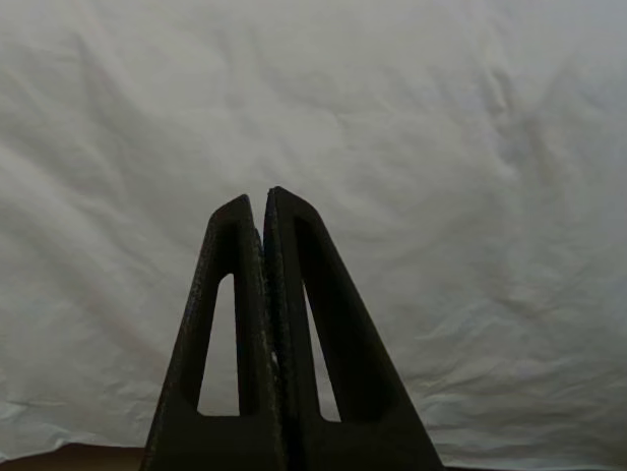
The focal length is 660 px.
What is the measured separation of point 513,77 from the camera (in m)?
0.52

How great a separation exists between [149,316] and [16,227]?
12.7cm

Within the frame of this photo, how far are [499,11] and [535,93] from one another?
6.9 cm

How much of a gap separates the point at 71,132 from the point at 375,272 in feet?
0.84

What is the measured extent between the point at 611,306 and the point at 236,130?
32.9 cm

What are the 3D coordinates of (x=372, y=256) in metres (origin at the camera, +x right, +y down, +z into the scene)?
(0.043, 0.017, 0.533)

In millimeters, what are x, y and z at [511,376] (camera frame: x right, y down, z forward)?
(167, 122, 609)

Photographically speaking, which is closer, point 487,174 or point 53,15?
point 53,15

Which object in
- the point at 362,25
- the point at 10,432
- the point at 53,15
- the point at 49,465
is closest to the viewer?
the point at 53,15

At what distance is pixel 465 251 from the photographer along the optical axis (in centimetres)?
55.0

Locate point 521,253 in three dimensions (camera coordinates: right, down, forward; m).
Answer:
(0.160, 0.014, 0.557)

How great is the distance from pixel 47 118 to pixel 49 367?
0.22 metres

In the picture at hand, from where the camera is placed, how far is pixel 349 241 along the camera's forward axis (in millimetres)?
521

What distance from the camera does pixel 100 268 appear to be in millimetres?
512

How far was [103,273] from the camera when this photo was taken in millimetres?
514

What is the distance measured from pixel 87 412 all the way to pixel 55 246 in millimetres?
178

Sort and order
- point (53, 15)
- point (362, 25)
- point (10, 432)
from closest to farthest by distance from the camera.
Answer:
point (53, 15)
point (362, 25)
point (10, 432)

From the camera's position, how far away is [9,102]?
0.47 meters

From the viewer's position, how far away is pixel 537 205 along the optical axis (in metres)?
0.54

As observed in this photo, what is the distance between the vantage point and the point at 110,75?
0.47 metres

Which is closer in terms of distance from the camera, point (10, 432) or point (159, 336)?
point (159, 336)

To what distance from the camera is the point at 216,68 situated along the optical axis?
0.49m

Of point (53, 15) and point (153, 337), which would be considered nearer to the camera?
point (53, 15)
